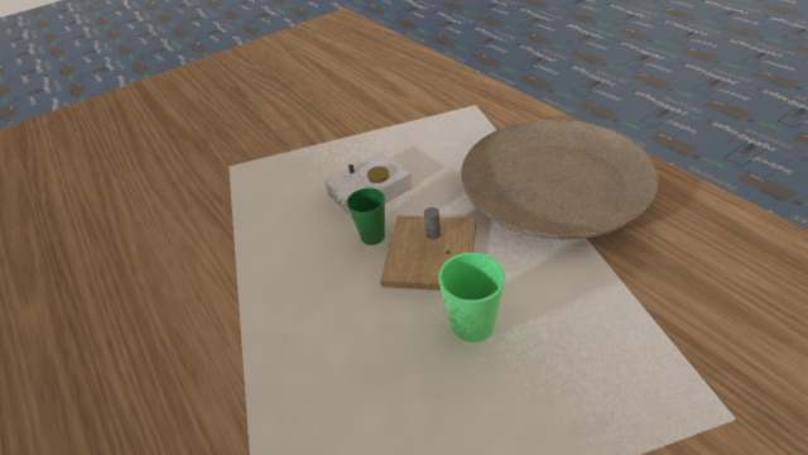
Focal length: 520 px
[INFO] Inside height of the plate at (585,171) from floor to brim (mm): 25
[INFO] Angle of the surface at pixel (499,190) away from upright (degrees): 90
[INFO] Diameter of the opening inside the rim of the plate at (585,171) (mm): 261
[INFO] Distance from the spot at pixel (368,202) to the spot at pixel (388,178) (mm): 73
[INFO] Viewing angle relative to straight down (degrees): 48
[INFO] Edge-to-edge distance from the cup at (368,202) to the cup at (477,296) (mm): 138
